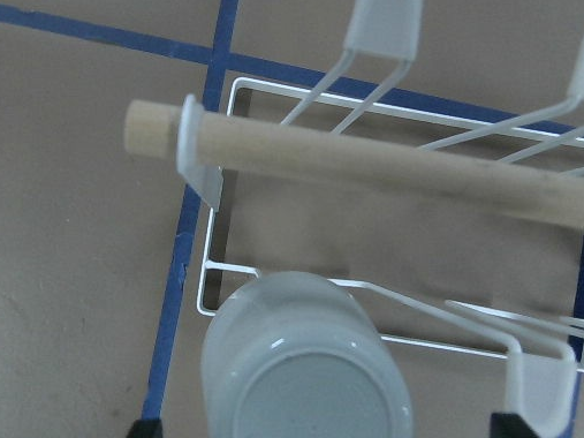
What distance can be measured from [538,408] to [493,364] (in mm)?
167

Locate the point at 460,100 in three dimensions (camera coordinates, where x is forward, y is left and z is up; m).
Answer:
(0.317, -0.098, 0.069)

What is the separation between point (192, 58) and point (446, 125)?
151 millimetres

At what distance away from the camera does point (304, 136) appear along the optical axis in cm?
13.4

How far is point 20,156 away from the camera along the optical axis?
297 mm

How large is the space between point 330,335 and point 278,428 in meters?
0.029

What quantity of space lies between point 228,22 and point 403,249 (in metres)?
0.164

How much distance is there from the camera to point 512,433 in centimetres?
13.1

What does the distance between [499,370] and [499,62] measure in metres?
0.180

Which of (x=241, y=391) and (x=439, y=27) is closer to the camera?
(x=241, y=391)

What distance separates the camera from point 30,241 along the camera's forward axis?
29.5 cm

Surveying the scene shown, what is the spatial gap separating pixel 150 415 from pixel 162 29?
218 mm

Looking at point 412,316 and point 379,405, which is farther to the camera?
point 412,316

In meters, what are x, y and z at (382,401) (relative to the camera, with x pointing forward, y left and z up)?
(0.146, -0.025, -0.050)

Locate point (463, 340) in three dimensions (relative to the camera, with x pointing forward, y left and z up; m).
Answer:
(0.309, -0.099, -0.070)

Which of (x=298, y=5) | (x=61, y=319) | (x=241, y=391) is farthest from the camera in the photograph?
(x=298, y=5)

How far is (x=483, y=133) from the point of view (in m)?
0.311

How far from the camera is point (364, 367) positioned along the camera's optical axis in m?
0.146

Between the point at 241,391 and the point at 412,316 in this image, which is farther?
the point at 412,316

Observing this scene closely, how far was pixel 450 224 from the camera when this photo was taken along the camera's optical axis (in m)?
0.312

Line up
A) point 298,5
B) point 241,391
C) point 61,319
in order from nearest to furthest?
point 241,391 → point 61,319 → point 298,5

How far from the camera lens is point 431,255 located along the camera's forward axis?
12.22 inches

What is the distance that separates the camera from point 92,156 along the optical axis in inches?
11.80
